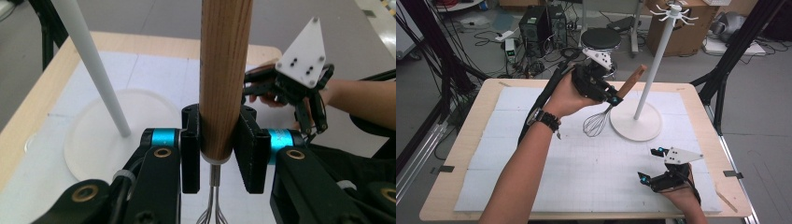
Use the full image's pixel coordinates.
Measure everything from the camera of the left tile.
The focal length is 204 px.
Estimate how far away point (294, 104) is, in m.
0.31
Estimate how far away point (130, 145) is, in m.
0.35
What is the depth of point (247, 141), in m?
0.08
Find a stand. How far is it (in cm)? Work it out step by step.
Location: (100, 136)
Edge pixels: (69, 168), (158, 95)
Size in pixels = √((158 - 69)² + (168 - 95)²) = 115 px
True size ≈ 20.0 cm
Depth = focal length · true size / size in pixels = 204 · 20.0 / 115 = 35.5 cm
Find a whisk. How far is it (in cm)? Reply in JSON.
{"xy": [224, 79], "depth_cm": 7.8}
